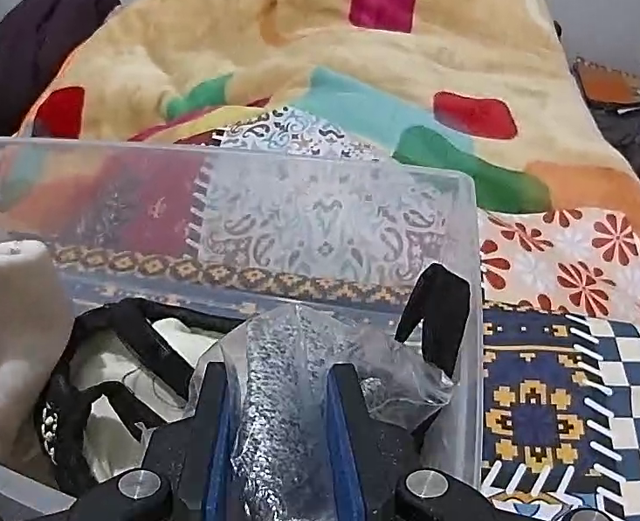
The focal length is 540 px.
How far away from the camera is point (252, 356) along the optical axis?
0.124 meters

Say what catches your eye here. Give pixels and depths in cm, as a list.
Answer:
- thick cream blanket (333, 40): 60.3 cm

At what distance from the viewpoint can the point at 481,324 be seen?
13.5cm

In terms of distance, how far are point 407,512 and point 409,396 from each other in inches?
2.03

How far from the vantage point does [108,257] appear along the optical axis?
278 millimetres

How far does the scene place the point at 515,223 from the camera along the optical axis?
0.362 metres

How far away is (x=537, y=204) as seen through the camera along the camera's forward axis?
39.0 centimetres

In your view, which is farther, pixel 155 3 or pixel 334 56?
pixel 155 3

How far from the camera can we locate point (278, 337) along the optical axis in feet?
0.423

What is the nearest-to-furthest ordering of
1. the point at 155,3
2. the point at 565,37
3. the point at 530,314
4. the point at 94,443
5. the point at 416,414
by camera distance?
1. the point at 416,414
2. the point at 94,443
3. the point at 530,314
4. the point at 155,3
5. the point at 565,37

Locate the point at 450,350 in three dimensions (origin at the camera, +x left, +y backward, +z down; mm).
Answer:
(-34, -134, 23)

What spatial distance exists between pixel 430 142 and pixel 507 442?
290mm

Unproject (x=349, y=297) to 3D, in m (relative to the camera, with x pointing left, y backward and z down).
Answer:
(-0.014, -0.256, 0.018)

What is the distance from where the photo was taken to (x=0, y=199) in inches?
10.13

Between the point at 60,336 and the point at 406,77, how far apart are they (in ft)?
1.636

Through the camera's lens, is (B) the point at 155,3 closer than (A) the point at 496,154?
No

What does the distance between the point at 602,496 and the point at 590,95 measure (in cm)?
131.2

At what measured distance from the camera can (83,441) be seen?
145 millimetres
